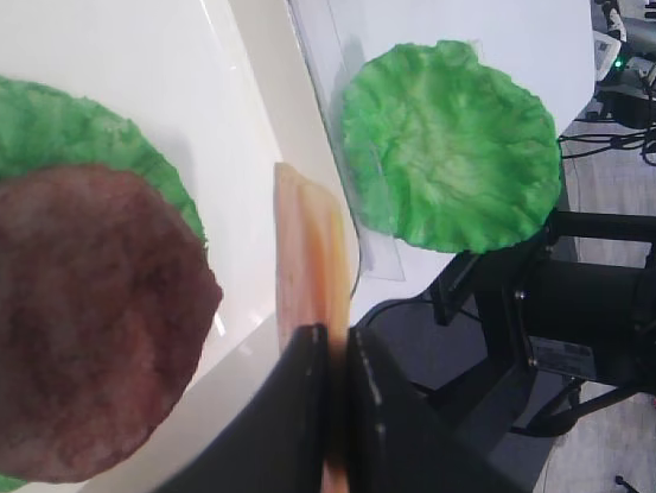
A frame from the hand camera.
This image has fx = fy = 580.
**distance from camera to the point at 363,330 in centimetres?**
11.6

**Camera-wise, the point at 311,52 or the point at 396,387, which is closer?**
point at 396,387

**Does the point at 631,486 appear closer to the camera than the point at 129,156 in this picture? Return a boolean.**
false

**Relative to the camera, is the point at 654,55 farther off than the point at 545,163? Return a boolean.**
true

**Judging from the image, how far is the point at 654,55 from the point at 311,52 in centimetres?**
101.9

